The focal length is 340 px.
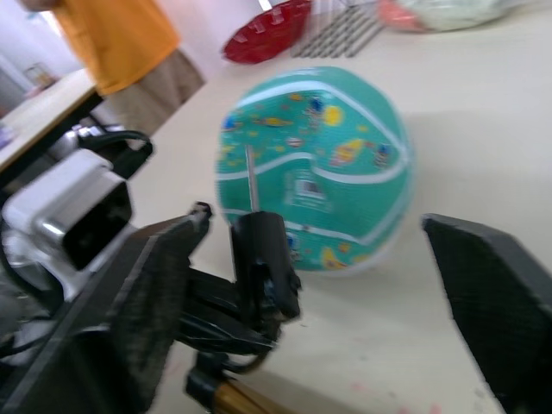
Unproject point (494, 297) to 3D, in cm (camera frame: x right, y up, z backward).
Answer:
(4.7, -2.0, -7.1)

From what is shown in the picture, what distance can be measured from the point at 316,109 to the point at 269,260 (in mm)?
165

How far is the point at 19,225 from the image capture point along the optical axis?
161 millimetres

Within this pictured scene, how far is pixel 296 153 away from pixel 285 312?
181 millimetres

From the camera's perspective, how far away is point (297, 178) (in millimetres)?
290

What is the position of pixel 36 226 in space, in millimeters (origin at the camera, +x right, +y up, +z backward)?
(-112, -10, -159)

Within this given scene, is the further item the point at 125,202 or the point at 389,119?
the point at 389,119

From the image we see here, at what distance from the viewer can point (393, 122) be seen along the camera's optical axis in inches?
10.68

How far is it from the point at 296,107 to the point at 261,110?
0.100 feet

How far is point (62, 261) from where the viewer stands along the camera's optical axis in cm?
17.3

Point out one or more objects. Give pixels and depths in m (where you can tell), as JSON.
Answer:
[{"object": "black fitting", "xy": [263, 260], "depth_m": 0.130}, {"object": "thin needle", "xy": [251, 181]}]

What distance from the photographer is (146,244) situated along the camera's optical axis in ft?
0.24

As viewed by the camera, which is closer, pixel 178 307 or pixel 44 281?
pixel 178 307

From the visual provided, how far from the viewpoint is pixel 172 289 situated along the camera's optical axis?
0.262ft

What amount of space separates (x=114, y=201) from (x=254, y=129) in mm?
147

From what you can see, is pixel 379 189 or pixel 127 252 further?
pixel 379 189

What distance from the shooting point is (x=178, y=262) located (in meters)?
0.09

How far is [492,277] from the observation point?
0.07 meters
